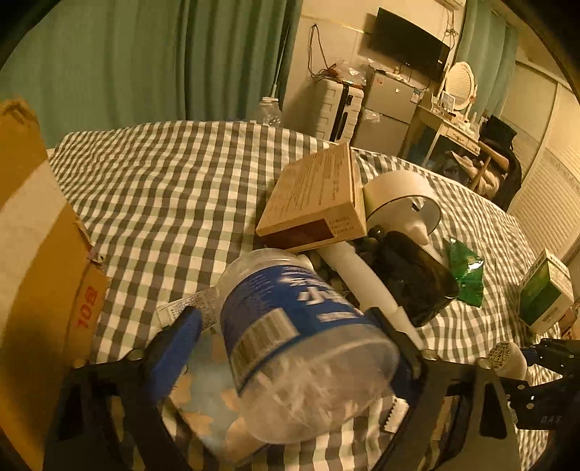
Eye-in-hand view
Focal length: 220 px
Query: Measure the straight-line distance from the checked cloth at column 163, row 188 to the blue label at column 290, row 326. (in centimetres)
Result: ~19.8 centimetres
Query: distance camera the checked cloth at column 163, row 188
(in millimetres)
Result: ~199 millimetres
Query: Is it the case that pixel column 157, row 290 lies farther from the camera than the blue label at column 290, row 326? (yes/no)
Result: yes
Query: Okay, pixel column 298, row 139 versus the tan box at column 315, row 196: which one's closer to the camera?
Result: the tan box at column 315, row 196
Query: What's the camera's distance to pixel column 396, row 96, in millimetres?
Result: ~1108 millimetres
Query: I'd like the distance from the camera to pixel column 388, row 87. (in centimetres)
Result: ~107.1 centimetres
